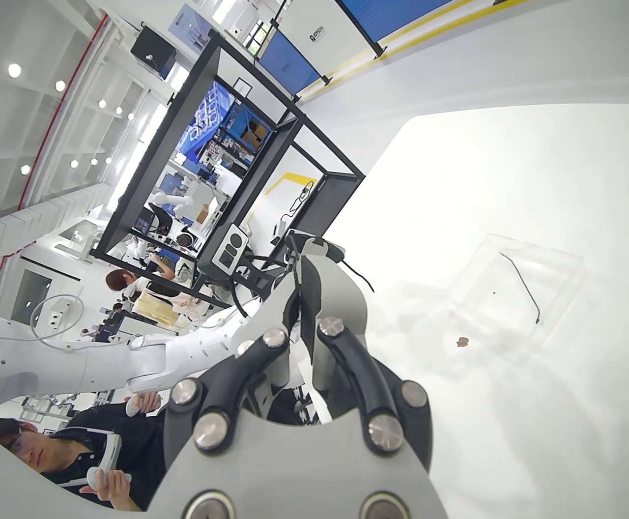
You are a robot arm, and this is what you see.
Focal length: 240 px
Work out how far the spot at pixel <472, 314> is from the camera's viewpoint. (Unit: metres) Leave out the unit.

0.287

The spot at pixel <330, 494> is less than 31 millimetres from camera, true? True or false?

False.

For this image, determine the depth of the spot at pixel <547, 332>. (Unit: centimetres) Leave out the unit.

22.6

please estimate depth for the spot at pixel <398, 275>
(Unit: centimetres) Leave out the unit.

39.7

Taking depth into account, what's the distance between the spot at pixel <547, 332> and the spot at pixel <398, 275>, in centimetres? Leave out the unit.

19.8

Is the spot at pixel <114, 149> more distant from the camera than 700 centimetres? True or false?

False.

